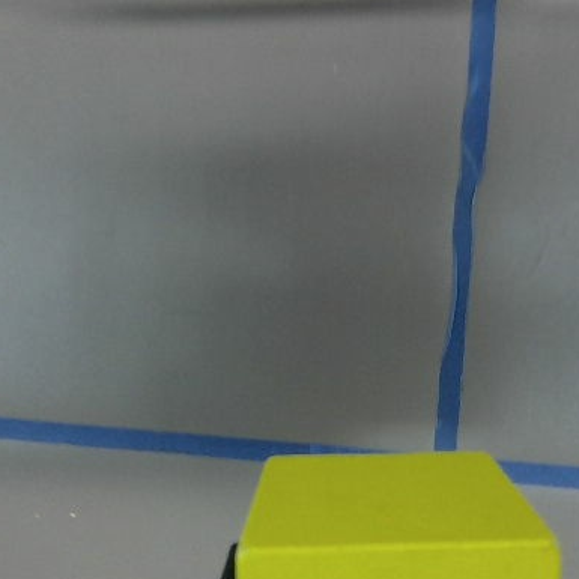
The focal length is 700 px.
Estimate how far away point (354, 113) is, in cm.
30.3
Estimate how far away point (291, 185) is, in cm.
30.8
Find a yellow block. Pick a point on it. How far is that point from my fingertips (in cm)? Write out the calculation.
Where the fingertips would meet: pixel (380, 577), depth ≈ 16.0 cm
Yellow block: pixel (390, 569), depth ≈ 10.4 cm
Ahead = object depth − fingertip depth = 10.4 − 16.0 = -5.6 cm
Right of the fingertips ≈ -0.3 cm
Down from the fingertips ≈ -2.2 cm
Distance = √(ahead² + right² + down²) = √((-5.6)² + (-0.3)² + (-2.2)²) = 6.0 cm
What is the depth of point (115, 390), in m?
0.322
